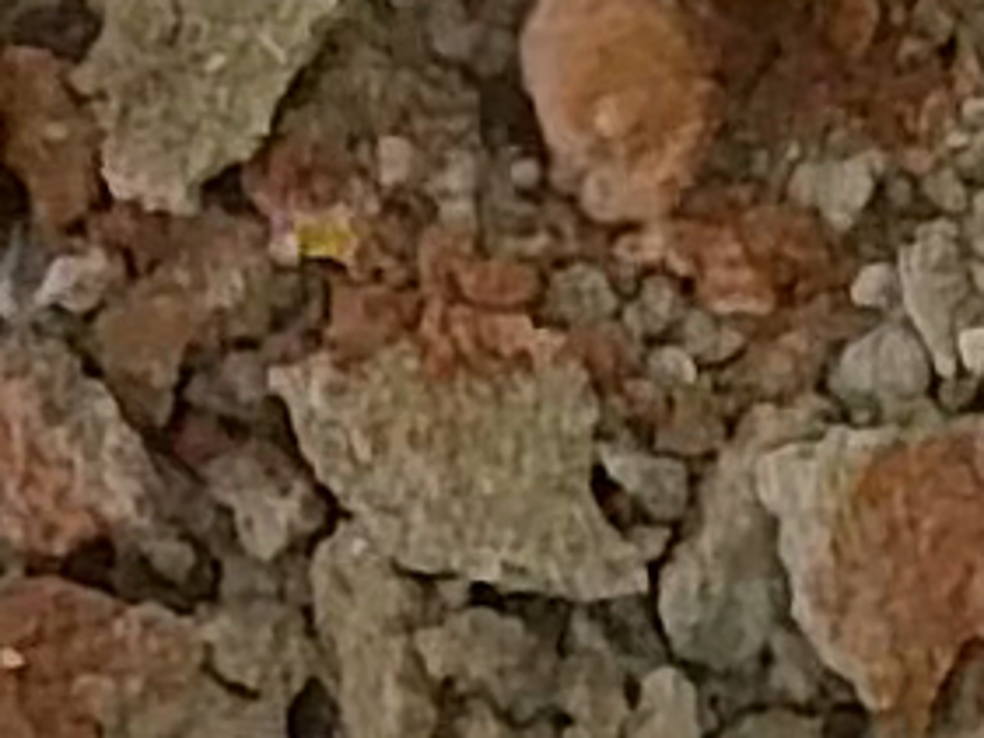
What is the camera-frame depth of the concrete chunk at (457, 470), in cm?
53.8
